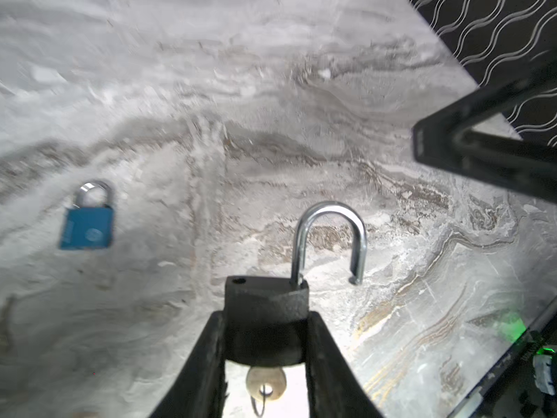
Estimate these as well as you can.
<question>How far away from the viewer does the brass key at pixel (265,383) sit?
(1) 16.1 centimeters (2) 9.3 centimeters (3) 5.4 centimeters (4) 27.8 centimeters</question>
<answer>2</answer>
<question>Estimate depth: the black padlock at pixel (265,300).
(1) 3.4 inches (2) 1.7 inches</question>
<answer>1</answer>
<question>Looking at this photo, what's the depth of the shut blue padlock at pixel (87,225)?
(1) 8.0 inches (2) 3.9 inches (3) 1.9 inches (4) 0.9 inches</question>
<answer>1</answer>
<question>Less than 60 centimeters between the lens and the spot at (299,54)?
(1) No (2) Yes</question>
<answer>2</answer>
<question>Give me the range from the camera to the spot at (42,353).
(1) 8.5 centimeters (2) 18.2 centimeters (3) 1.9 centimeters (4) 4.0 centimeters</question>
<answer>2</answer>
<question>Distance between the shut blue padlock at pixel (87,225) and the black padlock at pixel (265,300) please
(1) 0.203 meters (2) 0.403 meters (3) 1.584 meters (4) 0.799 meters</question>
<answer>1</answer>
